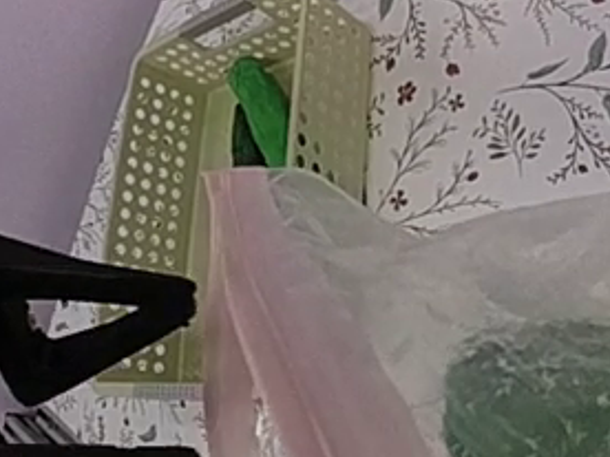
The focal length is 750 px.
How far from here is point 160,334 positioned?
228 millimetres

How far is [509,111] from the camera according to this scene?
1.499ft

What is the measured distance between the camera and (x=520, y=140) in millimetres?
445

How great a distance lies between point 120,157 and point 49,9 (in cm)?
29.0

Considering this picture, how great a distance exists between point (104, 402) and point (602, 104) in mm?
514

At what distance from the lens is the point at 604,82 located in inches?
16.31

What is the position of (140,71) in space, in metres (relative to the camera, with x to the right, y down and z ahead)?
(-0.140, -0.134, 0.624)

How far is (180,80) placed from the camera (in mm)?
650

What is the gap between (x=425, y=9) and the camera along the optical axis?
0.53 meters

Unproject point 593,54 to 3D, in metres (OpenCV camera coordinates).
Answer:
(0.171, -0.108, 0.424)

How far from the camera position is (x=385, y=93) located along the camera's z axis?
533mm

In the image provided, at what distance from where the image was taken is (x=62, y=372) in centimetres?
23.7

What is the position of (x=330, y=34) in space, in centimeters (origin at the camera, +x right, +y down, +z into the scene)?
(1.6, -13.4, 50.9)

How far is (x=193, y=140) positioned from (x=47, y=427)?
366 millimetres

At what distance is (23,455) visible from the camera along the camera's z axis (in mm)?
163

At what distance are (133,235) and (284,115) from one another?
0.16 meters
